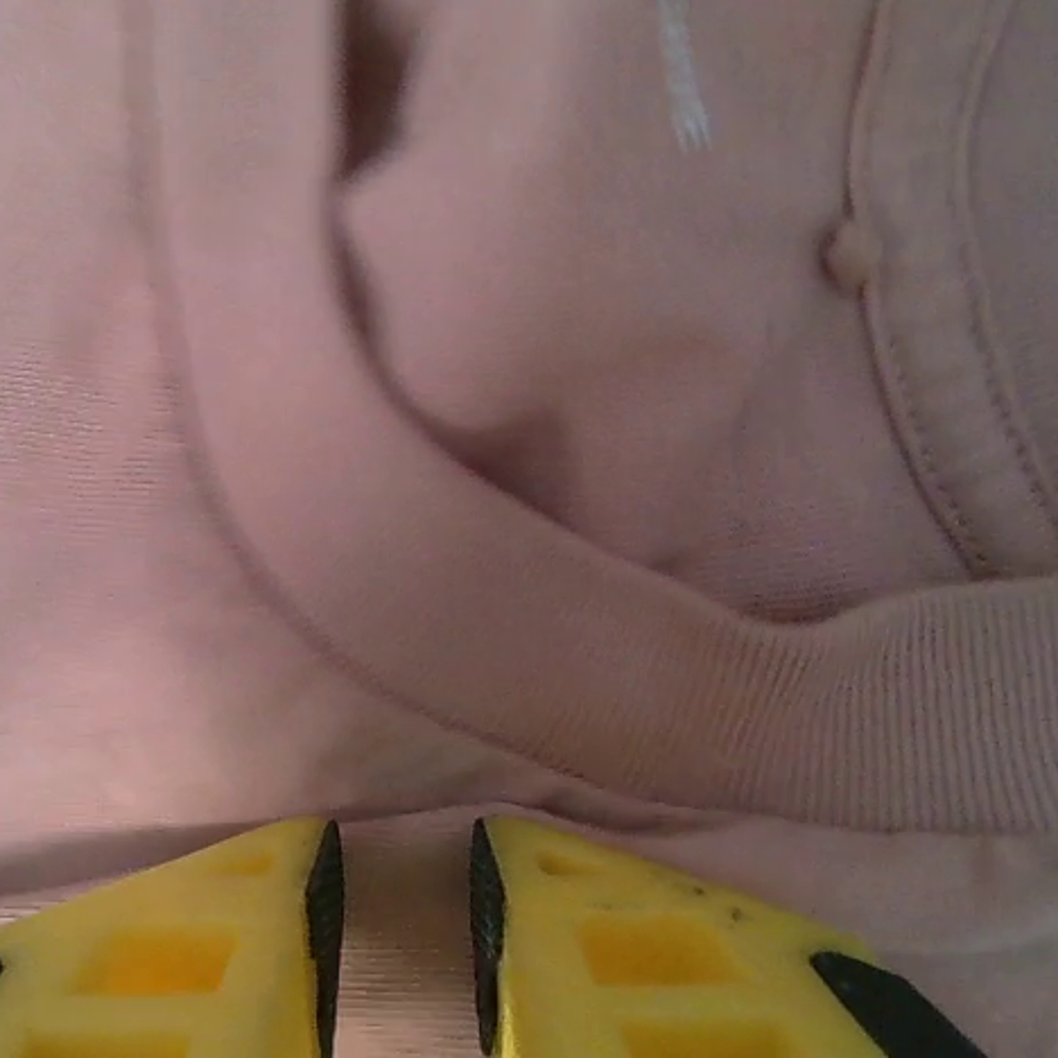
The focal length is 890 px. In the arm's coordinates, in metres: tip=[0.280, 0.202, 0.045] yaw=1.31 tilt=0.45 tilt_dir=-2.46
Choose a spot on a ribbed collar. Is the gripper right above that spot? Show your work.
Ribbed collar: pixel (584, 652)
Spot straight below the gripper: (423, 839)
Gap right in the picture: about 0.014 m
Gap up in the picture: about 0.019 m
Picture right, in the arm's axes = (cos(yaw), sin(yaw)) = (cos(1.31), sin(1.31)) = (0.258, 0.966)
Picture up, in the arm's axes = (-sin(yaw), cos(yaw)) = (-0.966, 0.258)
Move = gap right * picture right + gap up * picture up = 0.014 * (0.258, 0.966) + 0.019 * (-0.966, 0.258) = (-0.015, 0.018) m
Goal = tip + move = (0.280, 0.202) + (-0.015, 0.018) = (0.265, 0.220) m
Distance to move = sqrt((-0.015)^2 + 0.018^2) = 0.023 m
Lined up (within 0.02 m)? 0.023 >= 0.02, so no
